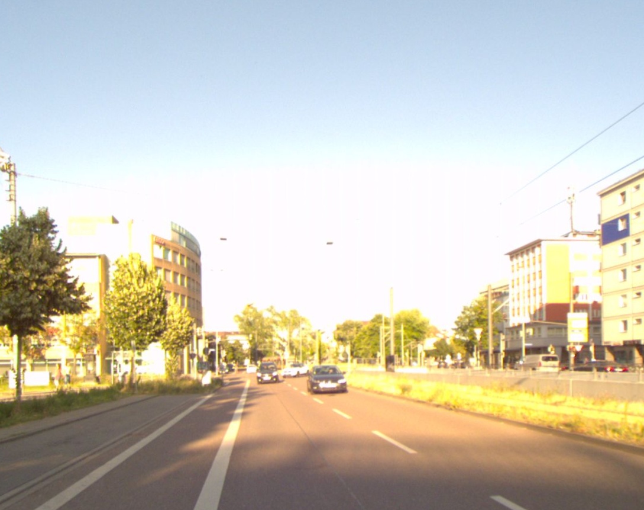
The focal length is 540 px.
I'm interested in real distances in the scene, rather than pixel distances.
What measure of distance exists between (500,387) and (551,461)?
13.6 meters

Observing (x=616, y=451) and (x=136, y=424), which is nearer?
(x=616, y=451)

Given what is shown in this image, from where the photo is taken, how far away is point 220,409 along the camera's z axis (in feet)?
63.6

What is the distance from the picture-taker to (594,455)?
8.27 metres

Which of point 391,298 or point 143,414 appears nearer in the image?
point 143,414

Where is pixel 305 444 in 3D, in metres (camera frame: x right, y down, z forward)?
(-0.36, 3.89, 10.50)

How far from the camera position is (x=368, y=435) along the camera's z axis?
37.6 ft

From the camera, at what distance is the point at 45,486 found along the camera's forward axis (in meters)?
7.26

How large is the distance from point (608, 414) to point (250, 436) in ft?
30.1

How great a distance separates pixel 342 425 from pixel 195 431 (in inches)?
151

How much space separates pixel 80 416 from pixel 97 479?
10.1 m

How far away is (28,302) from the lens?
15109 mm

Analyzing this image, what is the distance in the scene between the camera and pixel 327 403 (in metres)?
20.6

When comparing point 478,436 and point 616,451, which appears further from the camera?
point 478,436

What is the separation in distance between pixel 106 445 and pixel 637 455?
10200 mm

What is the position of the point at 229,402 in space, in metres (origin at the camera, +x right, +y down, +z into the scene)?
(-4.18, 6.59, 23.02)

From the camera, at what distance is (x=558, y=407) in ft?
51.6

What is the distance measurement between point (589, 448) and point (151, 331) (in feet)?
82.6

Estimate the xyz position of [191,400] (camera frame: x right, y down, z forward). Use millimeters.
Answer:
(-6383, 7078, 25124)

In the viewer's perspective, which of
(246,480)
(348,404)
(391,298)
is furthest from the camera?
(391,298)

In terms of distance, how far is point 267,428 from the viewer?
43.7 ft

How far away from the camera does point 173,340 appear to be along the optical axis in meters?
42.4

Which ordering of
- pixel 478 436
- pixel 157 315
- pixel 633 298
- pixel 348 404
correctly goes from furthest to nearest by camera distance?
pixel 633 298
pixel 157 315
pixel 348 404
pixel 478 436
